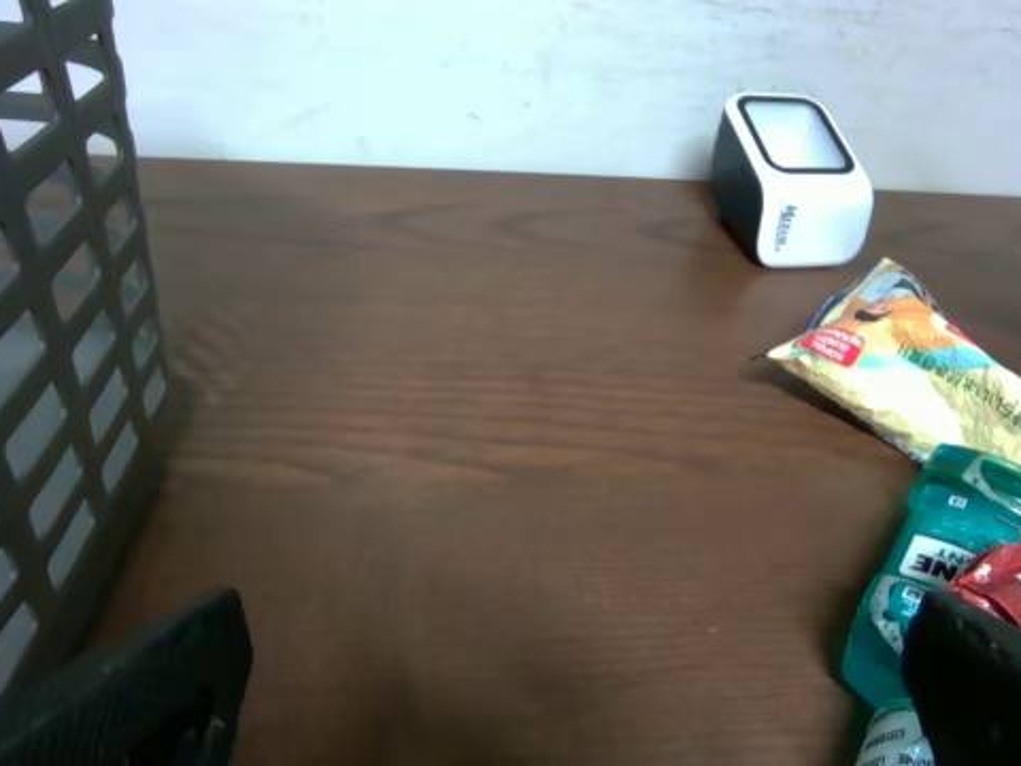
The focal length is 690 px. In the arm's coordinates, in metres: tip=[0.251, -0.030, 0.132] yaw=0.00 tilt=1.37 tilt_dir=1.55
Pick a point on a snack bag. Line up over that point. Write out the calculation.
Snack bag: at (881, 354)
Spot straight below the gripper: below the image
Gap right in the image ≈ 0.164 m
Gap up in the image ≈ 0.225 m
Image right, in the arm's axes = (cos(yaw), sin(yaw)) = (cos(0.00), sin(0.00)) = (1.000, 0.000)
Image up, in the arm's axes = (-sin(yaw), cos(yaw)) = (0.000, 1.000)
Move = gap right × image right + gap up × image up = 0.164 × (1.000, 0.000) + 0.225 × (0.000, 1.000) = (0.164, 0.225) m
Goal = tip + move = (0.251, -0.030) + (0.164, 0.225) = (0.415, 0.195) m
Length of the move = √(0.164² + 0.225²) = 0.278 m
Lined up before the move (within 0.02 m)? 0.278 ≥ 0.02, so no
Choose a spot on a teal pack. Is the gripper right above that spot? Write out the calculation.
Teal pack: at (981, 498)
Spot straight below the gripper: below the image
Gap right in the image ≈ 0.180 m
Gap up in the image ≈ 0.141 m
Image right, in the arm's axes = (cos(yaw), sin(yaw)) = (cos(0.00), sin(0.00)) = (1.000, 0.000)
Image up, in the arm's axes = (-sin(yaw), cos(yaw)) = (0.000, 1.000)
Move = gap right × image right + gap up × image up = 0.180 × (1.000, 0.000) + 0.141 × (0.000, 1.000) = (0.180, 0.141) m
Goal = tip + move = (0.251, -0.030) + (0.180, 0.141) = (0.431, 0.111) m
Length of the move = √(0.180² + 0.141²) = 0.229 m
Lined up (within 0.02 m)? 0.229 ≥ 0.02, so no
